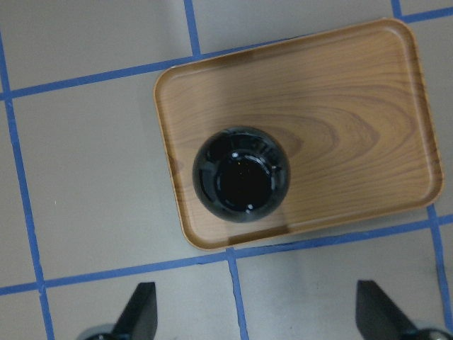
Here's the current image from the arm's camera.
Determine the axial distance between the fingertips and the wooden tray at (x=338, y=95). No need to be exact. 24 cm.
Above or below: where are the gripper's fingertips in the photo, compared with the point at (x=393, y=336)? Above.
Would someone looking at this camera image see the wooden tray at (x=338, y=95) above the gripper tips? Yes.
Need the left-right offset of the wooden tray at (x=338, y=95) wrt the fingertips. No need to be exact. 12 cm to the right.
